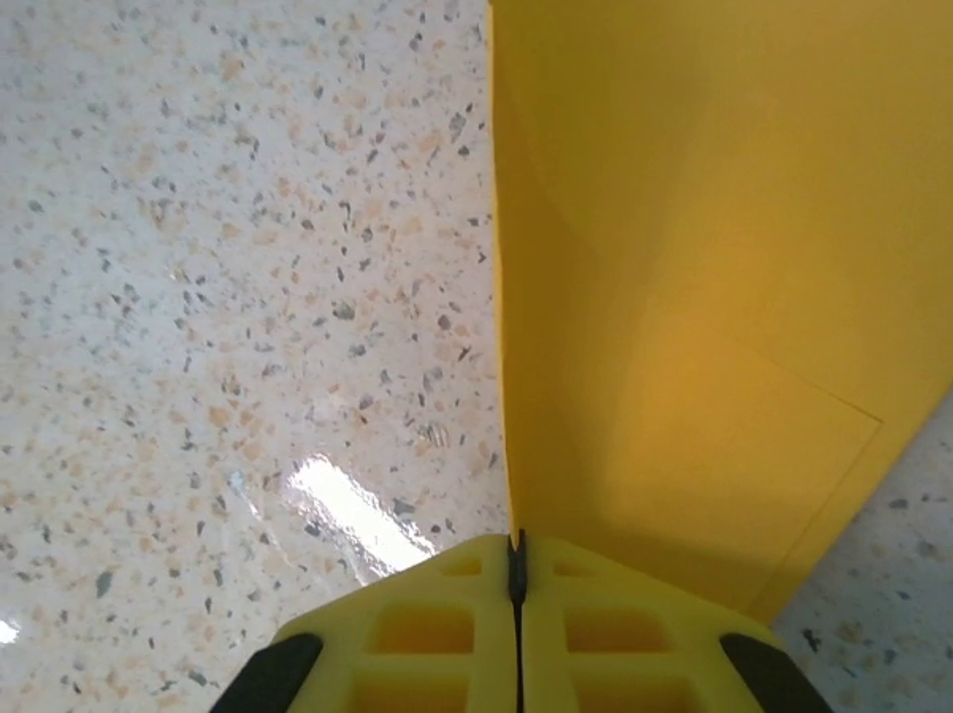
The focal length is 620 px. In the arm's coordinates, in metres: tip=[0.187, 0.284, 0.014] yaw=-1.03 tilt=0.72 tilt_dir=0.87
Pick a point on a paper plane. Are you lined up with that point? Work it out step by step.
Paper plane: pixel (714, 255)
Where the gripper would land if lowered straight down: (525, 566)
Offset right in the picture ≈ 0.031 m
Offset up in the picture ≈ 0.046 m
Picture right, in the arm's axes = (cos(yaw), sin(yaw)) = (cos(-1.03), sin(-1.03)) = (0.515, -0.857)
Picture up, in the arm's axes = (-sin(yaw), cos(yaw)) = (0.857, 0.515)
Move = offset right × picture right + offset up × picture up = 0.031 × (0.515, -0.857) + 0.046 × (0.857, 0.515) = (0.055, -0.003) m
New position = tip + move = (0.187, 0.284) + (0.055, -0.003) = (0.242, 0.281) m
Distance to move = √(0.055² + (-0.003)²) = 0.055 m
Lined up (within 0.02 m)? 0.055 ≥ 0.02, so no
